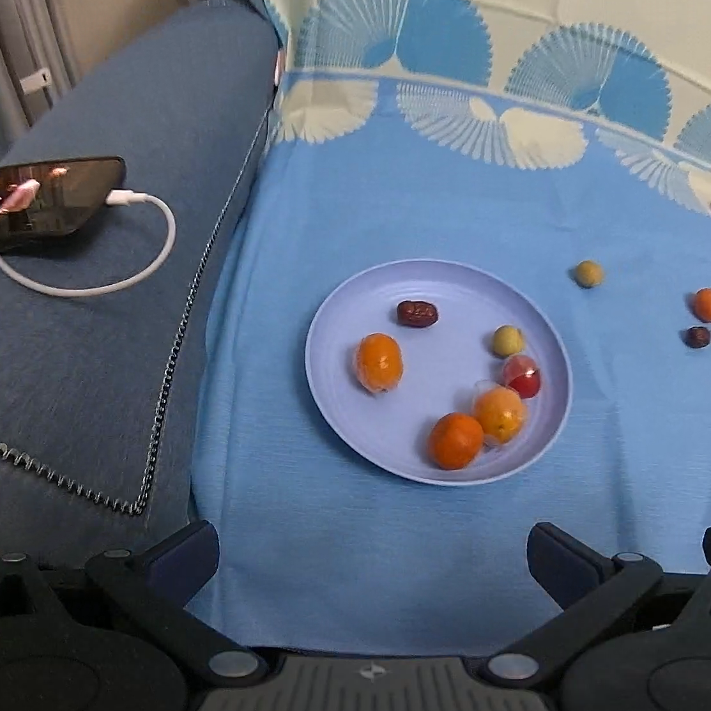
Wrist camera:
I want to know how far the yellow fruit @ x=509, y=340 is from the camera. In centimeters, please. about 35.8 cm
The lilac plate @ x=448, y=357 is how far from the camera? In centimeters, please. about 36.7 cm
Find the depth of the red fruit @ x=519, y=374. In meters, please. about 0.342 m
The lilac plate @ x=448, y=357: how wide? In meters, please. about 0.200 m
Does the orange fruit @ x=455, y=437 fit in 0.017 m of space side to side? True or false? false
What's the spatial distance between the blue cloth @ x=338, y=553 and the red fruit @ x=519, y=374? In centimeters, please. about 18.2 cm
